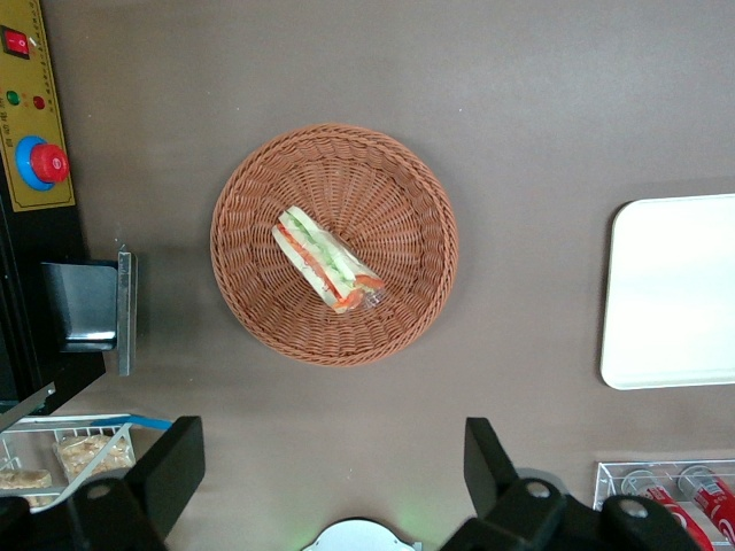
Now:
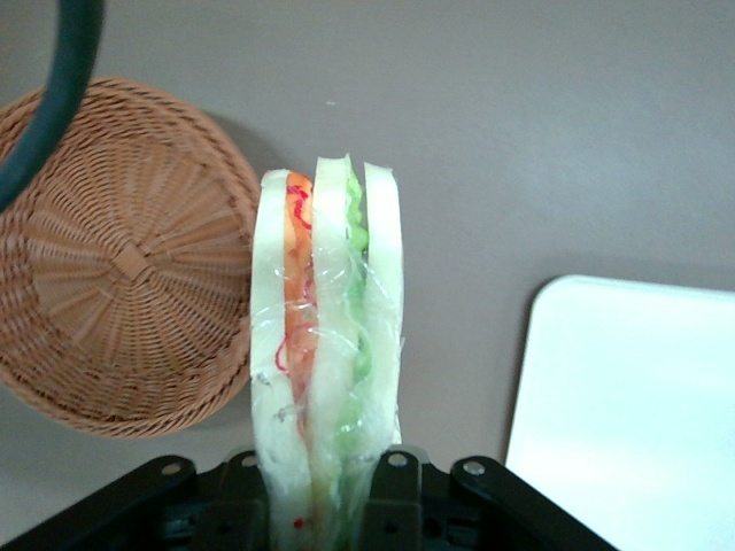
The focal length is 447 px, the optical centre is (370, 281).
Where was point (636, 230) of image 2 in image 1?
[676, 164]
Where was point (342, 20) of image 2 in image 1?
[464, 51]
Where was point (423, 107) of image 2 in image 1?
[526, 104]
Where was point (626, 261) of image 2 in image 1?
[671, 186]
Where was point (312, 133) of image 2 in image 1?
[451, 135]
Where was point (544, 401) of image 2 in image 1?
[624, 288]
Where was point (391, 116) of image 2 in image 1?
[504, 114]
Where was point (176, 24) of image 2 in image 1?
[342, 72]
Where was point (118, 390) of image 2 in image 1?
[339, 335]
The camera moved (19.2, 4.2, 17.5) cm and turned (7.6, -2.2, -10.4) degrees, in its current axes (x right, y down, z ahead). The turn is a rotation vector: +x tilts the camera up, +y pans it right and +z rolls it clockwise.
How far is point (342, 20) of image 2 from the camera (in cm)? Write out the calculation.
Match in image 1: (464, 51)
Lens distortion: small
Corrected for the turn = (464, 51) rotated by (-7.6, 2.2, 10.4) degrees = (510, 140)
Shift in x = 510 - 342 = 168 px
Pixels from centre = 510 - 370 = 140 px
Depth = (focal length × move right - pixels from centre × move ahead) / shift = (447 × 19.2 - 140 × 17.5) / 168 = (8582.4 - 2450) / 168 = 6132.4 / 168 = 36.5 cm
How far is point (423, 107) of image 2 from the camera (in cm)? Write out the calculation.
Match in image 1: (526, 104)
Lens distortion: small
Corrected for the turn = (526, 104) rotated by (-7.6, 2.2, 10.4) degrees = (563, 198)
Shift in x = 563 - 423 = 140 px
Pixels from centre = 563 - 370 = 193 px
Depth = (focal length × move right - pixels from centre × move ahead) / shift = (447 × 19.2 - 193 × 17.5) / 140 = (8582.4 - 3377.5) / 140 = 5204.9 / 140 = 37.2 cm
